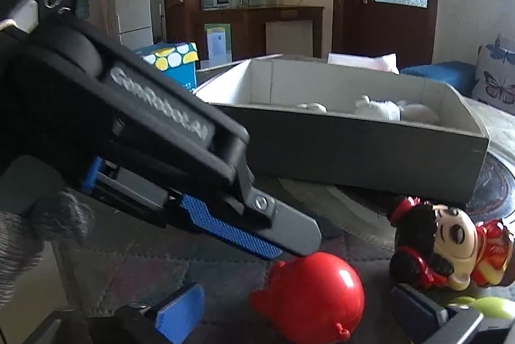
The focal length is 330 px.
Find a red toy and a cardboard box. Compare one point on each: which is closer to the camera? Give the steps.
Red toy: at (313, 298), depth ≈ 15.0 cm
Cardboard box: at (343, 148), depth ≈ 27.9 cm
Compare the depths: 15.0 < 27.9
Closer to the camera: red toy
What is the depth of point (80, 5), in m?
3.043
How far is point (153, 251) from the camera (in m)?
0.228
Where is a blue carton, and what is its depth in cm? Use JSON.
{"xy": [176, 61], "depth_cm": 48.7}
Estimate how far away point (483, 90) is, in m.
1.390
